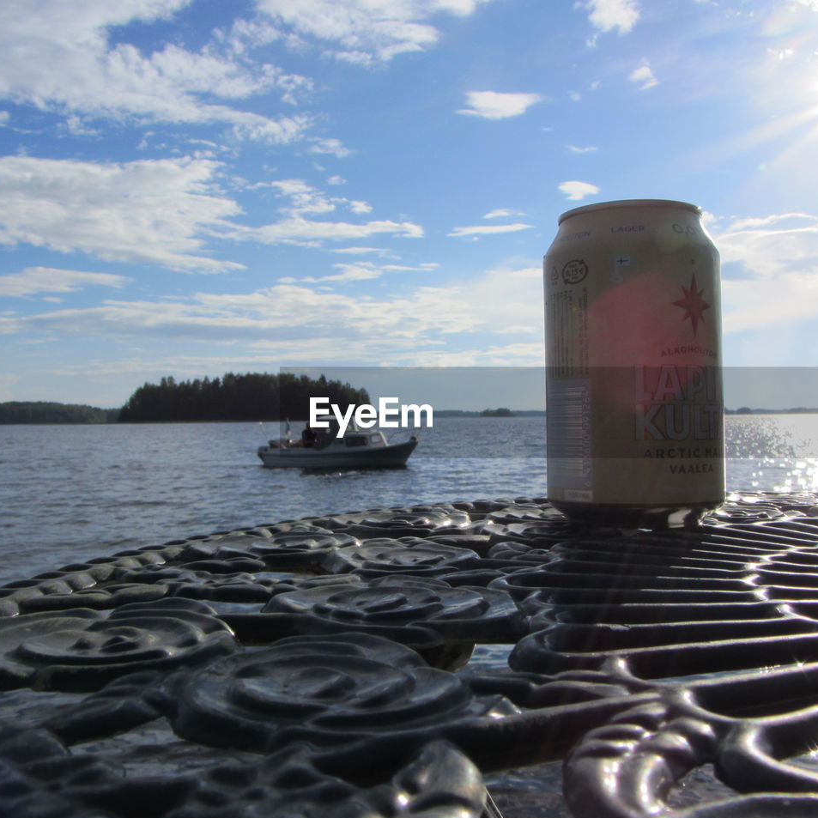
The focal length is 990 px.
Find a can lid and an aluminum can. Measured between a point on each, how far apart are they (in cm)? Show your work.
Can lid: pixel (629, 204), depth ≈ 35.9 cm
Aluminum can: pixel (633, 365), depth ≈ 35.4 cm
Difference in the image plane ≈ 5.8 cm
Depth difference = 35.9 - 35.4 = 0.5 cm
Total distance = sqrt(difference in the image plane^2 + depth difference^2) = sqrt(5.8^2 + 0.5^2) = 5.8 cm
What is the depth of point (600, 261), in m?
0.360
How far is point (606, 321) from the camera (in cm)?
35.9
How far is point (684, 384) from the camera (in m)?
0.356
